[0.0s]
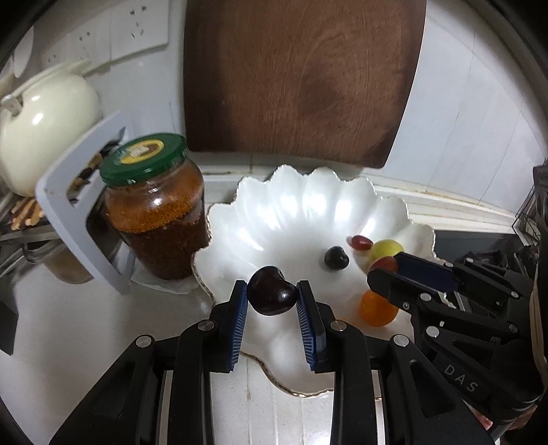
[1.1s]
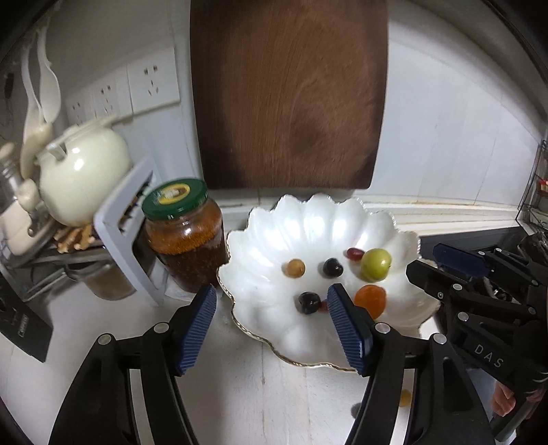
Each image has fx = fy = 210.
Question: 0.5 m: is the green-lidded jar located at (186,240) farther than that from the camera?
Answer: No

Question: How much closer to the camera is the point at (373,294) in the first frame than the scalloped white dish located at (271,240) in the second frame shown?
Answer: 0.138 m

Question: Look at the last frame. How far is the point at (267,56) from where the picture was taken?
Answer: About 0.196 m

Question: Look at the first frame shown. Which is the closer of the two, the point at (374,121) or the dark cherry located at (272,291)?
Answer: The dark cherry located at (272,291)

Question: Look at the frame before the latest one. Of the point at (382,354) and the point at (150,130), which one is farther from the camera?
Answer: The point at (150,130)

